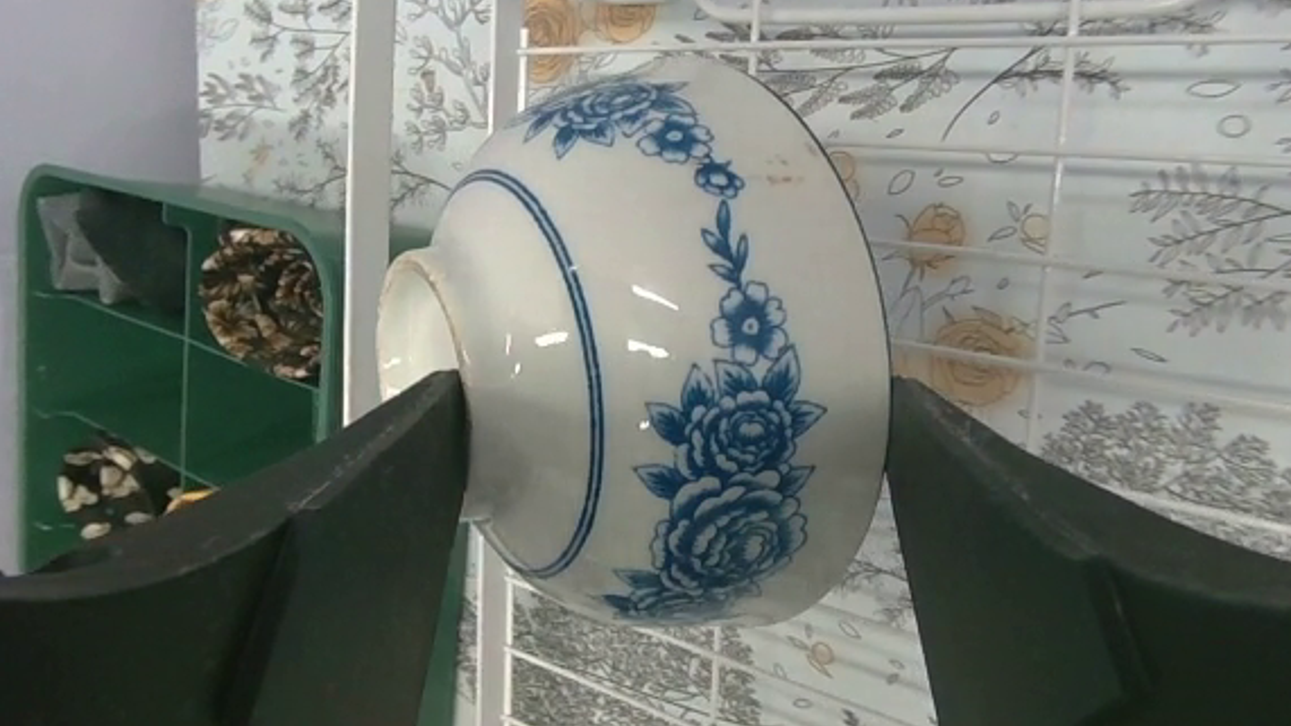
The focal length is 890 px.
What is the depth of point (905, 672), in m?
0.286
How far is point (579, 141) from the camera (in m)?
0.148
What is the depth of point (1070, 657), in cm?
7.7
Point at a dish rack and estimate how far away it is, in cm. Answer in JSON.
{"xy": [1079, 21], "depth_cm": 24.5}
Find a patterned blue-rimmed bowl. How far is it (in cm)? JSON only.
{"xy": [643, 281], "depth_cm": 13.1}
